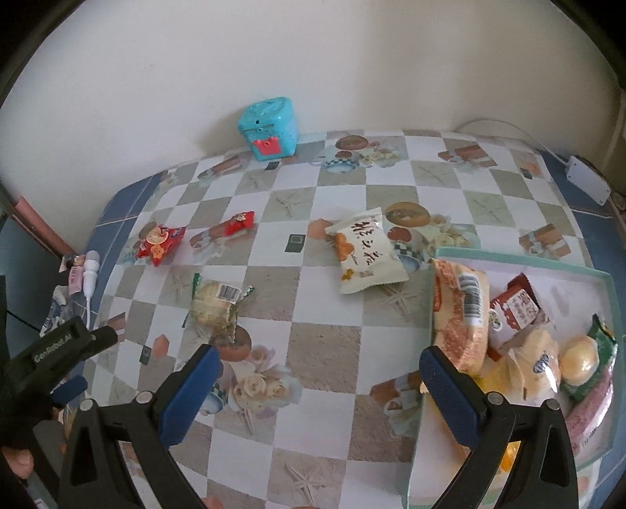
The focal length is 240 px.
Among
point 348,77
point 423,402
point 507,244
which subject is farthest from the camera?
point 348,77

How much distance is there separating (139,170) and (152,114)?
0.634ft

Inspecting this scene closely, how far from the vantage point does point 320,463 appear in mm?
163

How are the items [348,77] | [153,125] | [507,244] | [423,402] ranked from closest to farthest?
[423,402], [507,244], [348,77], [153,125]

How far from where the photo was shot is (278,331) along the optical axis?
0.754 feet

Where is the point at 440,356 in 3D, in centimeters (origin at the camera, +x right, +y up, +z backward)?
(5.2, -3.4, -8.9)

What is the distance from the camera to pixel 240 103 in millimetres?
339

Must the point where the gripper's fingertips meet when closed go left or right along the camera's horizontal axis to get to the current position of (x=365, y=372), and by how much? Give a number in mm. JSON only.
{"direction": "right", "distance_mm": 41}

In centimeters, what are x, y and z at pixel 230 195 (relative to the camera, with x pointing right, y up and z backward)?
(-13.8, 12.7, -34.9)

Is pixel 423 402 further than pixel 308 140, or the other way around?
pixel 308 140

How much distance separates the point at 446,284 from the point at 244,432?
0.221m

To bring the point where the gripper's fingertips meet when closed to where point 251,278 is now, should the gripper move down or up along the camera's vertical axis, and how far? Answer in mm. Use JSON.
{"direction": "up", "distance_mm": 33}

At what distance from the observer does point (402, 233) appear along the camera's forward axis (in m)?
0.254

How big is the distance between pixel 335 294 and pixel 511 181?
0.327 m

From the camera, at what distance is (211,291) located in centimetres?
24.3

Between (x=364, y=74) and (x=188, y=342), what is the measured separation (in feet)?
1.499

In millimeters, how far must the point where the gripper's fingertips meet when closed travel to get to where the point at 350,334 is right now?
92

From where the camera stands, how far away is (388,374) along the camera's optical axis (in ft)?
0.626

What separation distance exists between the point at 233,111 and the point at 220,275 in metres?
0.319

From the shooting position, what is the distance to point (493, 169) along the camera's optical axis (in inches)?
10.85

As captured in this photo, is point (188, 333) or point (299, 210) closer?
point (188, 333)

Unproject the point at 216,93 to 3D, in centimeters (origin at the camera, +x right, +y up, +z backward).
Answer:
(-18.4, 33.2, -31.7)

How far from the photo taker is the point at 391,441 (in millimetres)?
162

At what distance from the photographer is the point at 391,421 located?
17.1cm

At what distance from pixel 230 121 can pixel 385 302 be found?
1.398 ft

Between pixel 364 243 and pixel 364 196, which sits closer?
pixel 364 243

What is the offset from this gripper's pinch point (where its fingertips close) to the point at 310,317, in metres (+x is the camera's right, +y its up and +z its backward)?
(-0.008, -0.004, -0.101)
